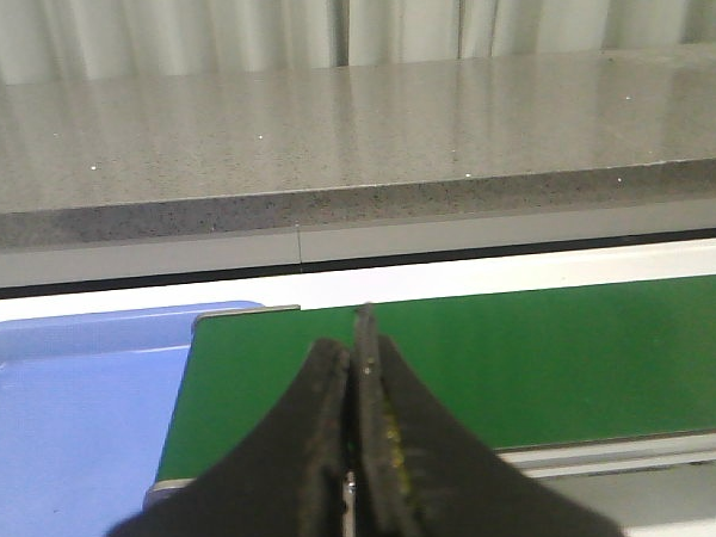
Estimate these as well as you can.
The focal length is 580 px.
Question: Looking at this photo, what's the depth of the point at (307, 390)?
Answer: From the viewpoint of this photo, the point at (307, 390) is 0.089 meters away.

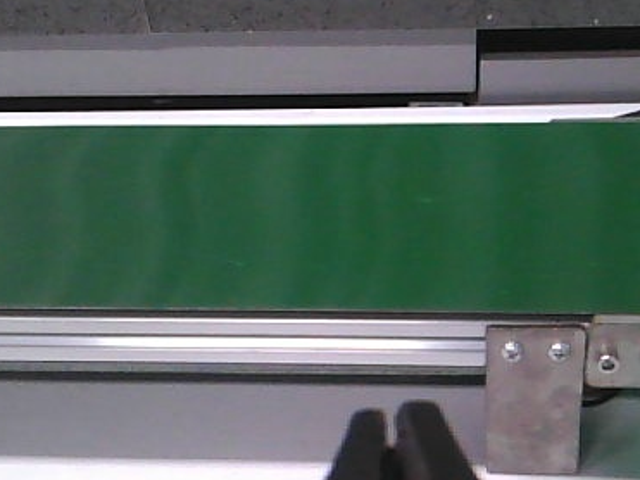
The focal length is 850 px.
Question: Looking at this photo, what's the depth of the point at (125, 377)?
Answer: From the viewpoint of this photo, the point at (125, 377) is 0.371 meters away.

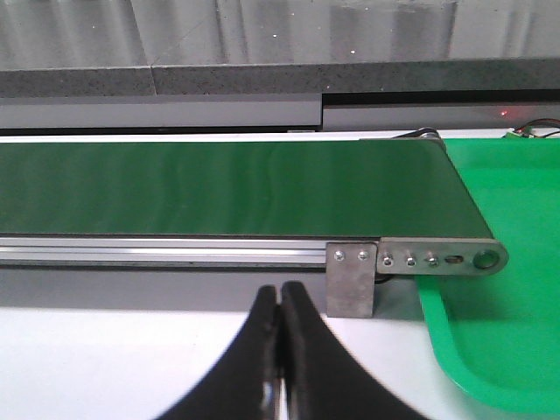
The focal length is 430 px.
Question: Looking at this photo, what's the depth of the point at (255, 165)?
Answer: From the viewpoint of this photo, the point at (255, 165) is 0.373 meters away.

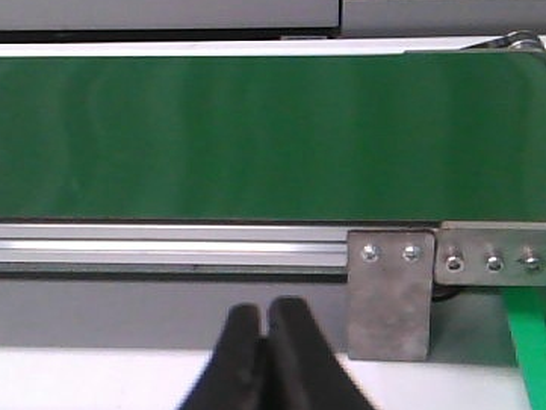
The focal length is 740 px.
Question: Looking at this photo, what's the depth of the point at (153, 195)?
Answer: From the viewpoint of this photo, the point at (153, 195) is 0.304 meters away.

